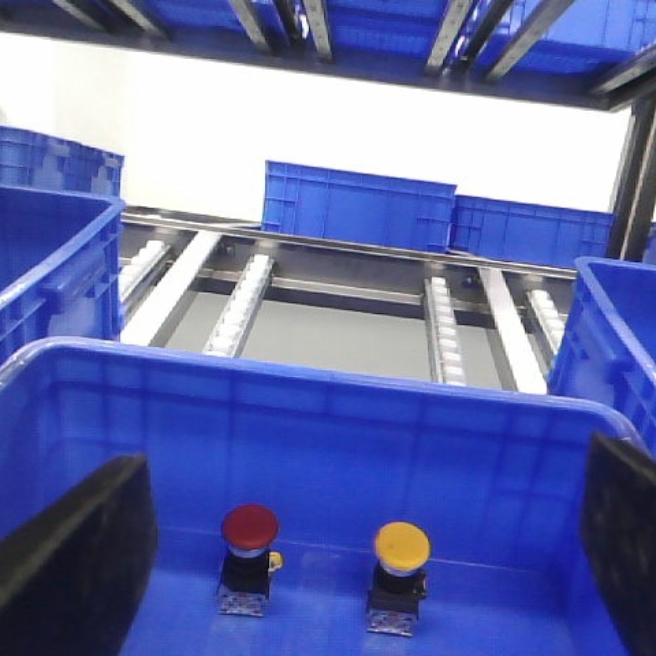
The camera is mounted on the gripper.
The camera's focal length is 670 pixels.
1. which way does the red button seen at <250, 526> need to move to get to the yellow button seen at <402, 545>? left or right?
right
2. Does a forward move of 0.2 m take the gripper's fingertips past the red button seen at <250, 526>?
no
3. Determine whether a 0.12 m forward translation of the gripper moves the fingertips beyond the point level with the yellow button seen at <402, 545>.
no
